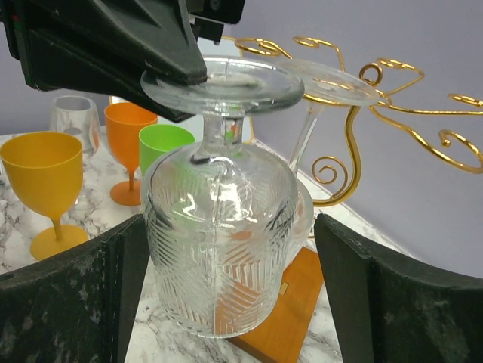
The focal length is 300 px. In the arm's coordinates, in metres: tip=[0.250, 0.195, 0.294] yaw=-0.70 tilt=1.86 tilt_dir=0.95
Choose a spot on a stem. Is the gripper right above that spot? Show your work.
Stem: at (56, 222)
Where the gripper would land: (232, 222)
Gap right in the picture ≈ -0.209 m
Gap up in the picture ≈ 0.200 m
Picture right, in the arm's axes = (cos(yaw), sin(yaw)) = (cos(-0.70), sin(-0.70)) = (0.765, -0.644)
Picture up, in the arm's axes = (-sin(yaw), cos(yaw)) = (0.644, 0.765)
Move = gap right × picture right + gap up × picture up = -0.209 × (0.765, -0.644) + 0.200 × (0.644, 0.765) = (-0.031, 0.288) m
Goal = tip + move = (0.250, 0.195) + (-0.031, 0.288) = (0.219, 0.483) m
Length of the move = √((-0.031)² + 0.288²) = 0.290 m
Lined up (within 0.02 m)? 0.290 ≥ 0.02, so no
